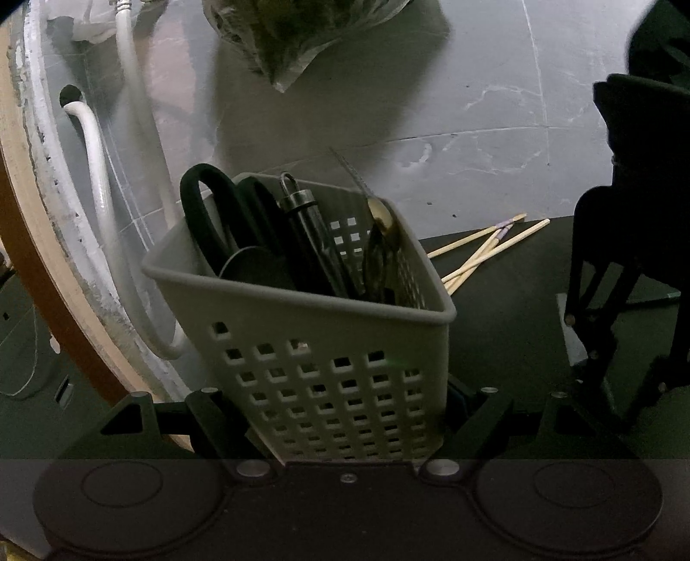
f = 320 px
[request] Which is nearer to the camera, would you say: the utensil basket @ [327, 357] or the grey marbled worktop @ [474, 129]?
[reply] The utensil basket is in front.
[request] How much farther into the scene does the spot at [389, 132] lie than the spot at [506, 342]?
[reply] 10.8cm.
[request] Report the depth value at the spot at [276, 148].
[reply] Close to 36.3cm.
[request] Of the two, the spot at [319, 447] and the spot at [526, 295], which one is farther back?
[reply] That's the spot at [526, 295].
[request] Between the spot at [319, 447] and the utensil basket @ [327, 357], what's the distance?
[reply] I get 4.6cm.
